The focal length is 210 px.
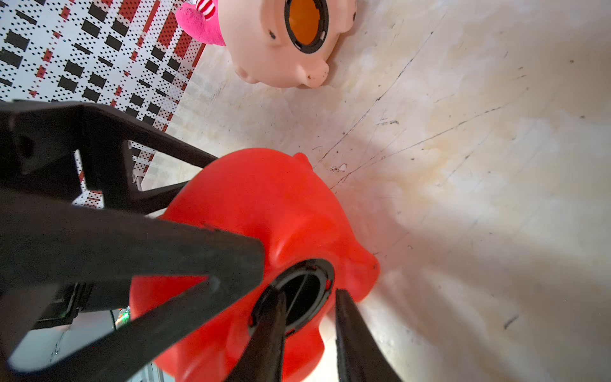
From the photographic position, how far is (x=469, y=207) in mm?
115

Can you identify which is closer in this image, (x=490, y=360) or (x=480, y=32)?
(x=490, y=360)

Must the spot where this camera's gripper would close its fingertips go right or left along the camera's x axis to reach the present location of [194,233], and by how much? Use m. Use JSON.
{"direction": "left", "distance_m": 0.030}

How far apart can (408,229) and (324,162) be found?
84 millimetres

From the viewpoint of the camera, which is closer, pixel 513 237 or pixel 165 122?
pixel 513 237

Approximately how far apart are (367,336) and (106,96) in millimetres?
645

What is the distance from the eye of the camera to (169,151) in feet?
0.443

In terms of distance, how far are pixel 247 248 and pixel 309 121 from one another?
0.540 feet

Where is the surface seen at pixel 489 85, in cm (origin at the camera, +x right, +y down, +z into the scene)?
(10.7, -5.6, 12.5)

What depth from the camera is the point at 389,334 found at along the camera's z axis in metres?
0.123

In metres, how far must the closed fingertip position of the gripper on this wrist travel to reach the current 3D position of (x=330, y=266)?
0.020

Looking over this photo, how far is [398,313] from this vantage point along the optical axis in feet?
0.404

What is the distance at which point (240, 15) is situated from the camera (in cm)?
15.7

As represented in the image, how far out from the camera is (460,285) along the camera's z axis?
11.0 centimetres

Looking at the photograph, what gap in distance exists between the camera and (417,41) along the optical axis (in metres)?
0.161

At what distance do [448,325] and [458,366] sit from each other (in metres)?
0.016

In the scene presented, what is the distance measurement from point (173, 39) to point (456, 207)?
638mm

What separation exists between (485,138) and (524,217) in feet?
0.141

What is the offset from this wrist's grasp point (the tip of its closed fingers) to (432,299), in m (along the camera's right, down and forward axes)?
(0.067, 0.006, 0.020)

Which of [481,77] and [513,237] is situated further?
[481,77]

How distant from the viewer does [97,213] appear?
43 mm

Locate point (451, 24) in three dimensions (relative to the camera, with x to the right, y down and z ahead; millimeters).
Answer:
(101, -106, 148)

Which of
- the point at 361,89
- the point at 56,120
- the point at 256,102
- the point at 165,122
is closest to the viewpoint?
the point at 56,120

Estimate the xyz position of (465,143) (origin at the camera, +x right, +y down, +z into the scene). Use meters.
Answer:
(0.092, -0.024, 0.125)

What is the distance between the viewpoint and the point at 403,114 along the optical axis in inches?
5.99

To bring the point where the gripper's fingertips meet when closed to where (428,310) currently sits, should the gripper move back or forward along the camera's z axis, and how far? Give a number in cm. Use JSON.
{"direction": "forward", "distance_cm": 2.0}

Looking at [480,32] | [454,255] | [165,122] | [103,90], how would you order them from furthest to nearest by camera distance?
1. [165,122]
2. [103,90]
3. [480,32]
4. [454,255]
